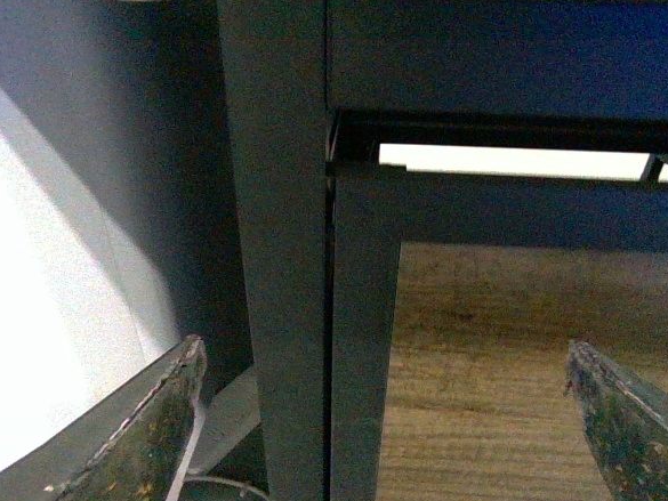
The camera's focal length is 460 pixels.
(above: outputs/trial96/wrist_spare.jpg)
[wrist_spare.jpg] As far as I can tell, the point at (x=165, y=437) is 82 mm from the camera.
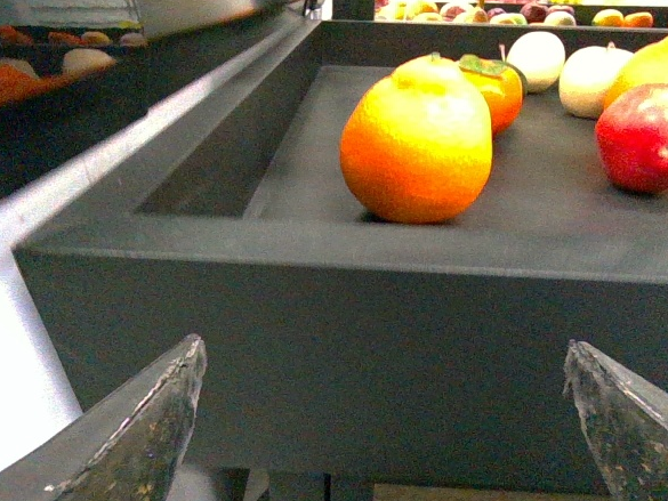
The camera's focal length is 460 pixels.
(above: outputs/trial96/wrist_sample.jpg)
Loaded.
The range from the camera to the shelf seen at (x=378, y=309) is 156 mm.
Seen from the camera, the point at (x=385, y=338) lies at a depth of 161 mm.
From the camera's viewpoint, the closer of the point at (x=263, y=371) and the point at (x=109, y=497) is the point at (x=109, y=497).
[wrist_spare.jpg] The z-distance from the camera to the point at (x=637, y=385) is 79 mm.
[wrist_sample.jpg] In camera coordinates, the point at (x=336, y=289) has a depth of 153 mm.
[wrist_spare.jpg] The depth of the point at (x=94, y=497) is 64 mm.
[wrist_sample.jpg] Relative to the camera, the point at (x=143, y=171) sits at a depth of 206 mm.
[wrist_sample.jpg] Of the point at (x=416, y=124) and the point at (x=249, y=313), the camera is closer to the point at (x=249, y=313).
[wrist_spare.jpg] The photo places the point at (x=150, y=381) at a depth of 80 mm.
